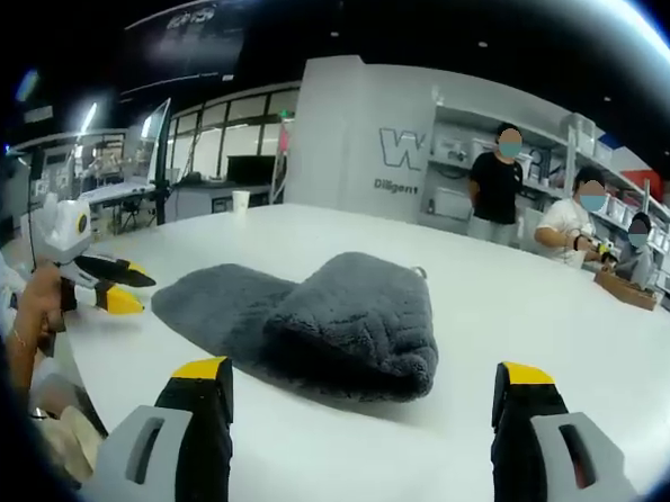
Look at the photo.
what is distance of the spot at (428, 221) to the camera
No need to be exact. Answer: 221 centimeters
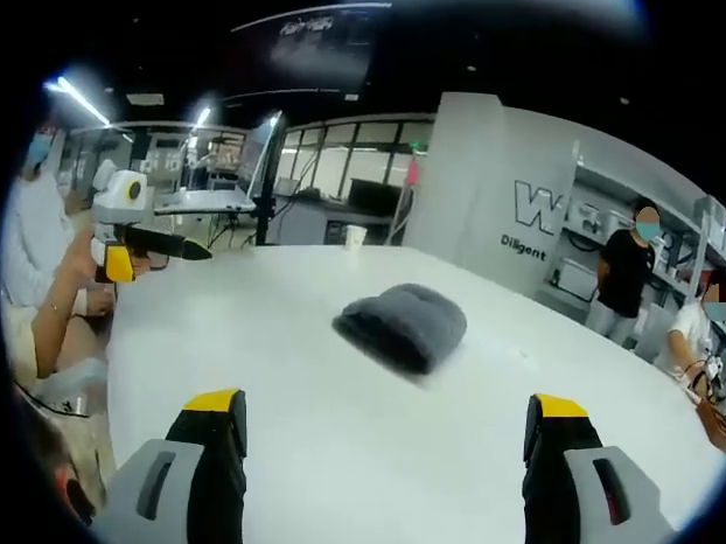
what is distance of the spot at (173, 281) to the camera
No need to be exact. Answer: 37 centimeters
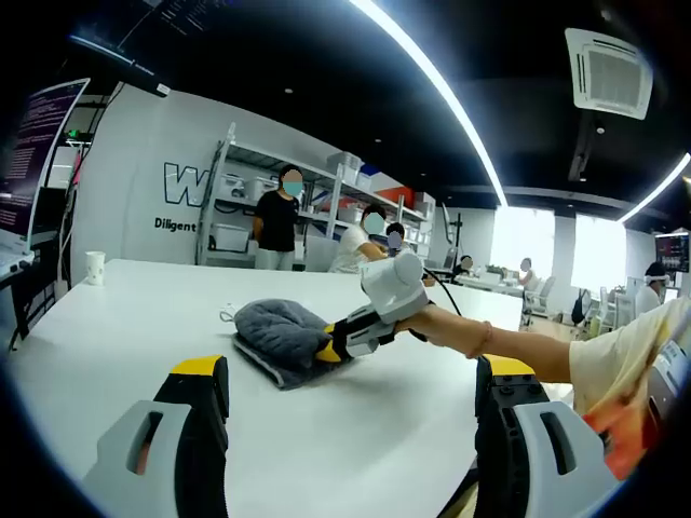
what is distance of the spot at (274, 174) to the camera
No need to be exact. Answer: 286 centimeters
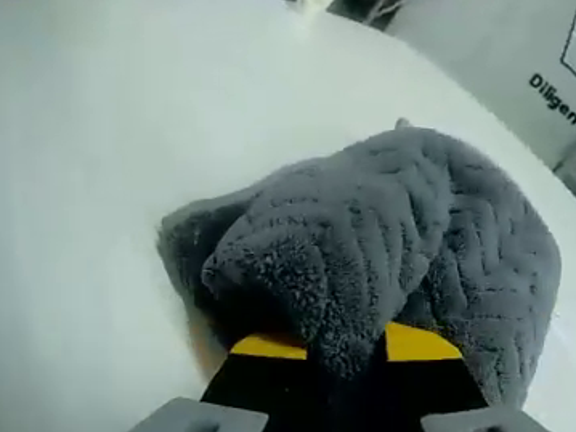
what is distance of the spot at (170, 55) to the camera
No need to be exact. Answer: 24 centimeters
